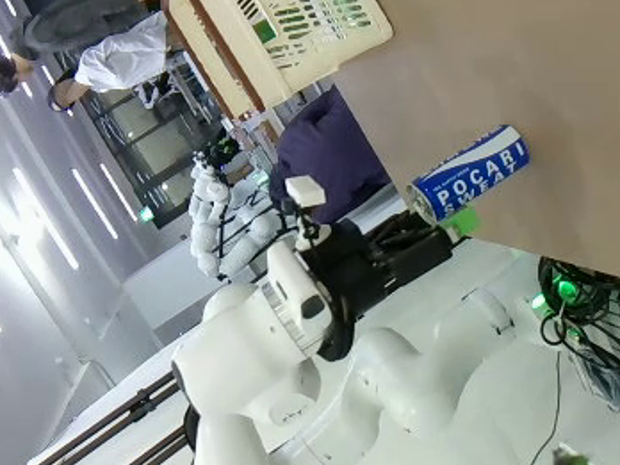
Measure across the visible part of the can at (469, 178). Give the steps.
Actual size ≈ 5.2 cm
Edge pixels: (454, 154), (480, 194)
Size in the image = √((480 − 454)² + (194 − 154)²) = 48 px
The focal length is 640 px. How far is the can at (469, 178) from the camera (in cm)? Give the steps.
Depth = focal length × actual size / size in the image = 640 × 5.2 / 48 = 69.3 cm
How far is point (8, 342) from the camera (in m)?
3.127
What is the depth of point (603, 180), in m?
0.582
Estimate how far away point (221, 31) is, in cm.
71.9
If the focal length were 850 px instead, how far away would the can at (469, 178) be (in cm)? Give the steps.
Depth = focal length × actual size / size in the image = 850 × 5.2 / 48 = 92.1 cm
